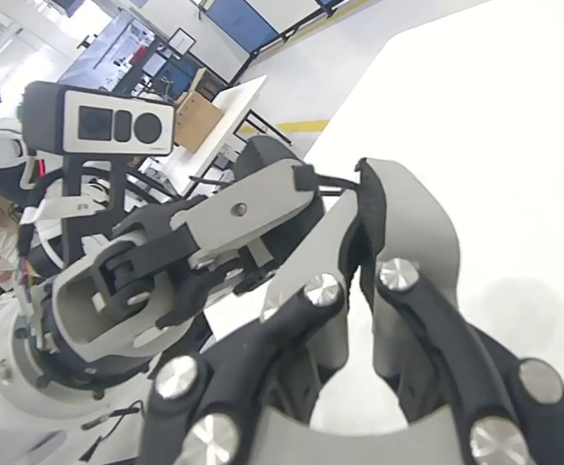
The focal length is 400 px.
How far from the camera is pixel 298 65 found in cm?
338.1

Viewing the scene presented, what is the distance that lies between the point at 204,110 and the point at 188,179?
1.150 ft

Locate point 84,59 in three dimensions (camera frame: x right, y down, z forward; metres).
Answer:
(-2.214, -2.058, 4.760)

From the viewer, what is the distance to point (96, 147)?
0.261 metres

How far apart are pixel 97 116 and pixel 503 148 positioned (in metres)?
0.315

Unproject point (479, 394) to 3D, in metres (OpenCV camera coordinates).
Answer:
(0.035, 0.029, 0.063)

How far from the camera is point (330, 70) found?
269.0 centimetres

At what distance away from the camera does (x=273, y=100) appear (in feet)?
11.330

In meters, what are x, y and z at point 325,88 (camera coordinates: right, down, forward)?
(0.349, -1.050, 2.598)

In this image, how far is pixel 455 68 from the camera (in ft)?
1.354

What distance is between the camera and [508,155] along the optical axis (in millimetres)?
286

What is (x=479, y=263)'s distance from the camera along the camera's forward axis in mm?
265

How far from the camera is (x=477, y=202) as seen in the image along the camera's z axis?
0.293 m

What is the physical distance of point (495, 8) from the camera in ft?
1.318
